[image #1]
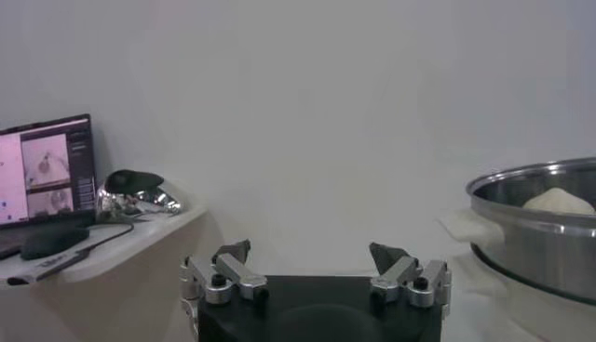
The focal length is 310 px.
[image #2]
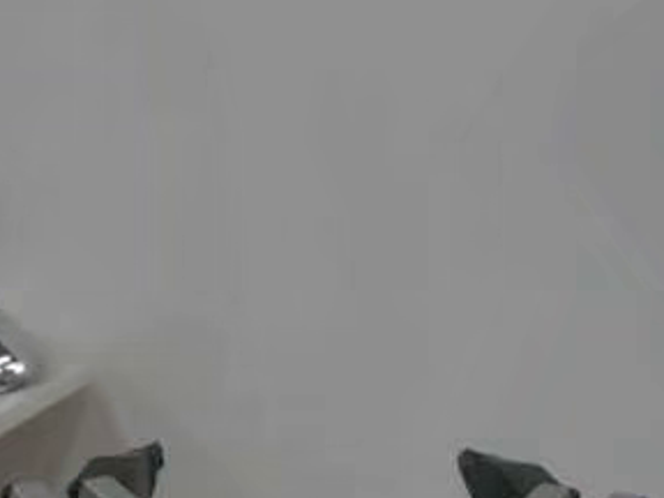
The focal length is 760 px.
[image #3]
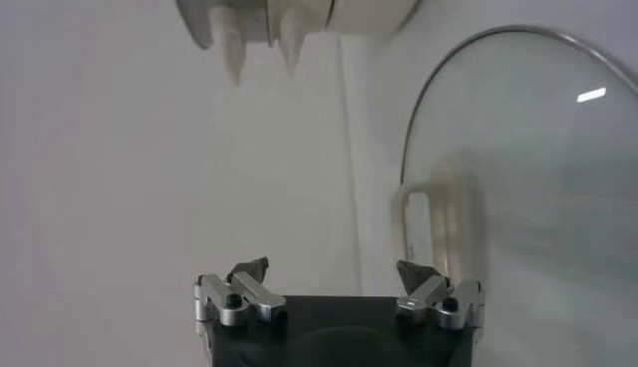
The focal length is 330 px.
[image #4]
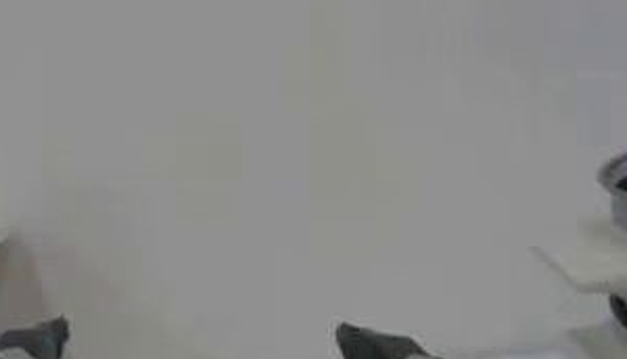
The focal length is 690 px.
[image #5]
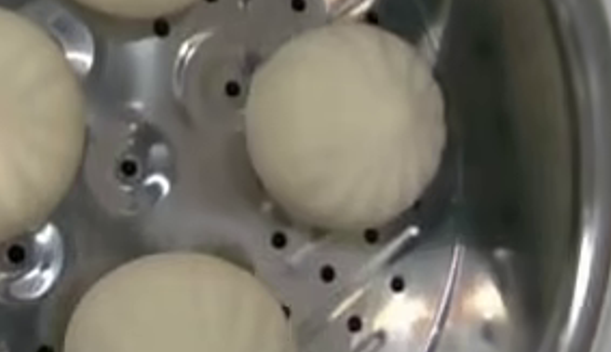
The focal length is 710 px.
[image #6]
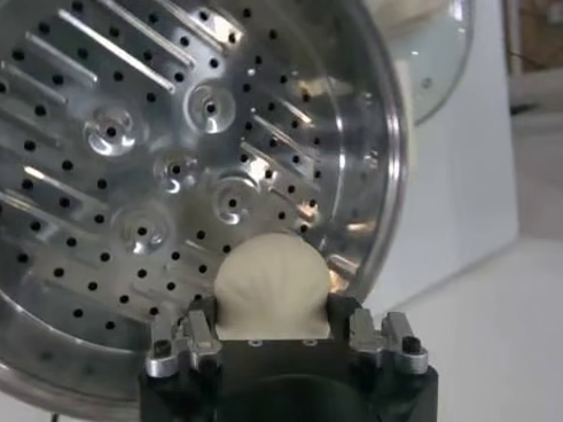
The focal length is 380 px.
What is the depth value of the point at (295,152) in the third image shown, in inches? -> 25.4 inches from the camera.
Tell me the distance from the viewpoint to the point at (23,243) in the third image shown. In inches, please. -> Roughly 23.6 inches from the viewpoint.
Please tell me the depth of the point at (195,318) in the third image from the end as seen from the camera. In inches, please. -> Close to 28.3 inches.
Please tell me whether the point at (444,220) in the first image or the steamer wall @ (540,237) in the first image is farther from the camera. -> The point at (444,220) in the first image is further.
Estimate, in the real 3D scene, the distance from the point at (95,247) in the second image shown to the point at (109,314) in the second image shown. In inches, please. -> I'd say 2.6 inches.
